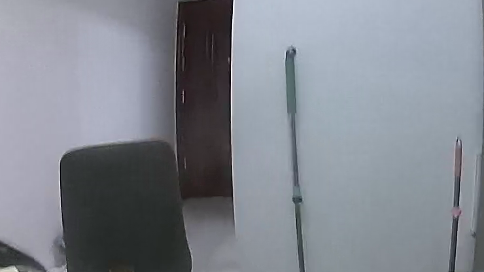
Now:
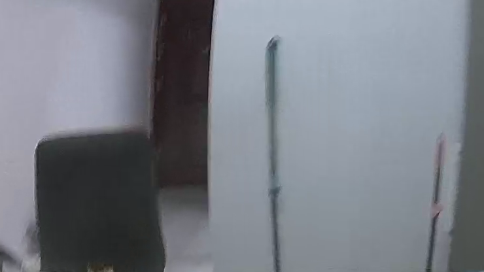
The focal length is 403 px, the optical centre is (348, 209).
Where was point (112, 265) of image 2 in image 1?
[133, 269]
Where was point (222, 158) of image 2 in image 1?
[244, 167]
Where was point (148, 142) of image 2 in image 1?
[172, 154]
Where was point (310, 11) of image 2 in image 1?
[325, 20]
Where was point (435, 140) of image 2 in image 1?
[455, 143]
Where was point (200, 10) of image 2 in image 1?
[219, 22]
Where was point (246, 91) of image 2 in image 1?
[266, 101]
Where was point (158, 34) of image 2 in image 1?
[179, 47]
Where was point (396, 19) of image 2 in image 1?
[411, 24]
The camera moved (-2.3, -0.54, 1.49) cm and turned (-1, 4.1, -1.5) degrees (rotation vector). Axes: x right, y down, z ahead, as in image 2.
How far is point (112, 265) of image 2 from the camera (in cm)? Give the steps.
In image 1: (133, 269)
Lens distortion: too large to triangulate
Estimated depth ≈ 102.4 cm
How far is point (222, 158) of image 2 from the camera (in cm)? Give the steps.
In image 1: (244, 167)
Lens distortion: too large to triangulate
Estimated depth ≈ 143.1 cm
